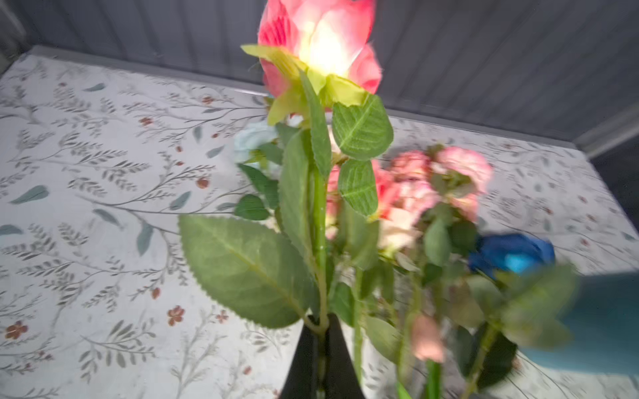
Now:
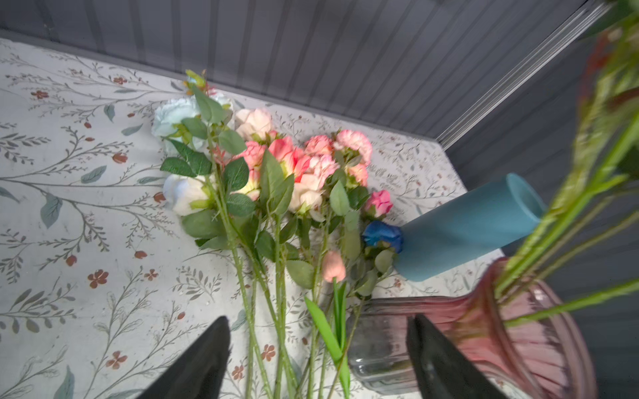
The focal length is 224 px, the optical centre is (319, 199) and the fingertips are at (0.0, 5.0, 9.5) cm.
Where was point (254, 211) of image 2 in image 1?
[330, 253]
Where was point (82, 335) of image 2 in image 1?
[158, 378]
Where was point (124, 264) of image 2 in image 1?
[198, 302]
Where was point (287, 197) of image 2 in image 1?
[371, 247]
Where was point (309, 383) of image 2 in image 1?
out of view
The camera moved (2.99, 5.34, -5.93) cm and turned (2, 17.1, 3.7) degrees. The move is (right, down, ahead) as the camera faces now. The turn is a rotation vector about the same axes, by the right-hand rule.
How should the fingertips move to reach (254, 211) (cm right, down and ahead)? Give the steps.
In image 1: (330, 253)
Lens distortion: small
Corrected for the turn = (330, 253) rotated by (-2, -17.1, -3.7) degrees = (266, 264)
Shift in y = 264 − 211 = 53 px
Pixels from centre = 264 − 199 = 65 px
Depth = (focal length × move down − pixels from centre × move ahead) / shift = (224 × 5.34 − 65 × (-5.93)) / 53 = (1196.16 − (-385.45)) / 53 = 1581.61 / 53 = 29.8 cm
Right of the camera = (x − centre x) × depth / focal length = (254 − 319) × 29.8 / 224 = -8.6 cm
Down from the camera = (y − centre y) × depth / focal length = (211 − 199) × 29.8 / 224 = 1.6 cm
From the fingertips = (right, down, depth) − fingertips = (-8.6, 1.6, 29.8) − (0.0, 5.0, 9.5) = (-8.6, -3.4, 20.3) cm
Between the fingers? no
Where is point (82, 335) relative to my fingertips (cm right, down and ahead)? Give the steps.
In image 1: (158, 378)
Lens distortion: small
Corrected for the turn = (158, 378) rotated by (-2, -17.1, -3.7) degrees = (33, 472)
Shift in y = 472 − 335 = 137 px
Pixels from centre = 472 − 199 = 273 px
Depth = (focal length × move down − pixels from centre × move ahead) / shift = (224 × 5.34 − 273 × (-5.93)) / 137 = (1196.16 − (-1618.89)) / 137 = 2815.05 / 137 = 20.5 cm
Right of the camera ≈ -21.8 cm
Down from the camera ≈ 11.7 cm
From the fingertips = (right, down, depth) − fingertips = (-21.8, 11.7, 20.5) − (0.0, 5.0, 9.5) = (-21.8, 6.7, 11.0) cm
Between the fingers? no
